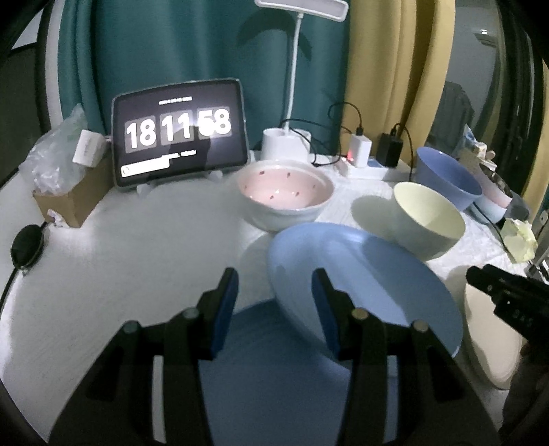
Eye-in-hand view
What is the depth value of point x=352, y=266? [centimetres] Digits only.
21.1
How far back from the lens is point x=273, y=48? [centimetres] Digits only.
28.1
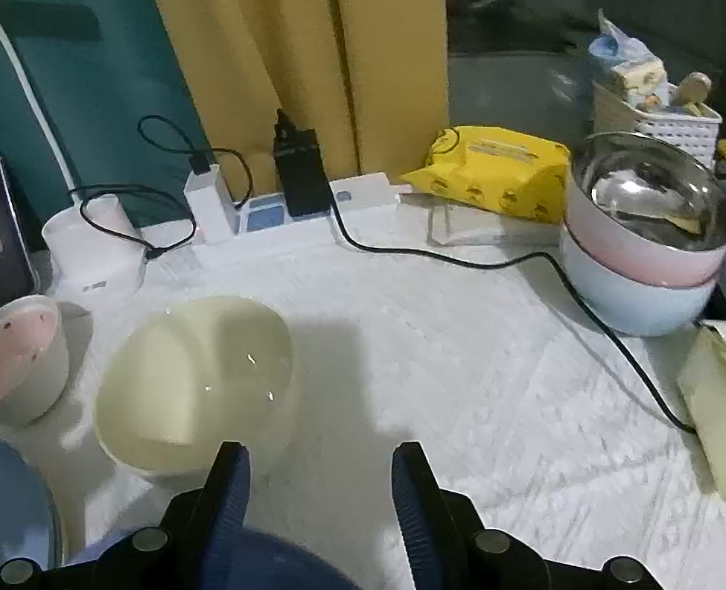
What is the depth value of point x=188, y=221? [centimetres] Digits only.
45.4
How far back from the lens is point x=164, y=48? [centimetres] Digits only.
37.2
